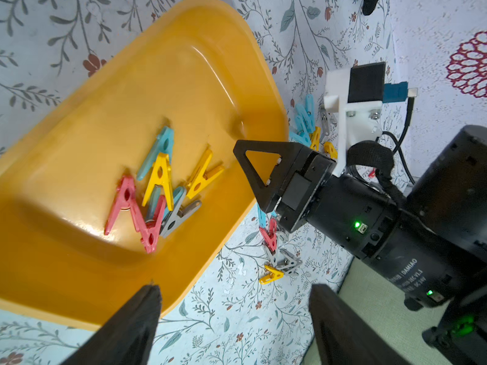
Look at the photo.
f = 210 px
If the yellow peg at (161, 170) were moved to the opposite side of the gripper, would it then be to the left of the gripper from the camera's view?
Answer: no
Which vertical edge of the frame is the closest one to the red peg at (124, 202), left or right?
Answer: left
